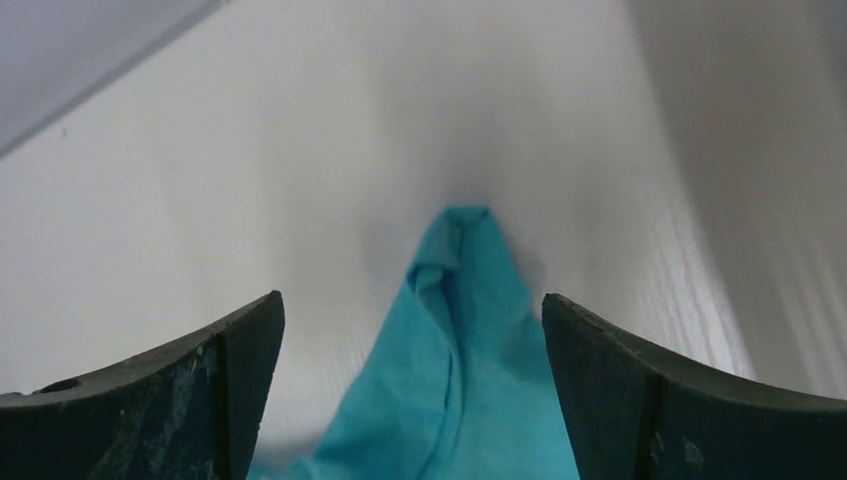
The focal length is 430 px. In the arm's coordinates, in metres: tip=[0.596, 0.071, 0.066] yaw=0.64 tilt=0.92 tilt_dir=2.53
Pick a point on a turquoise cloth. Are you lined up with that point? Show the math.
Turquoise cloth: at (448, 414)
Going straight down, the gripper lands at: (448, 289)
Gap right in the picture ≈ 0.001 m
Gap up in the picture ≈ -0.054 m
Picture right, in the arm's axes = (cos(yaw), sin(yaw)) = (cos(0.64), sin(0.64)) = (0.802, 0.597)
Picture up, in the arm's axes = (-sin(yaw), cos(yaw)) = (-0.597, 0.802)
Move = gap right × picture right + gap up × picture up = 0.001 × (0.802, 0.597) + (-0.054) × (-0.597, 0.802) = (0.033, -0.043) m
New position = tip + move = (0.596, 0.071) + (0.033, -0.043) = (0.629, 0.028) m
Distance to move = √(0.033² + (-0.043)²) = 0.054 m
Lined up (within 0.02 m)? 0.054 ≥ 0.02, so no
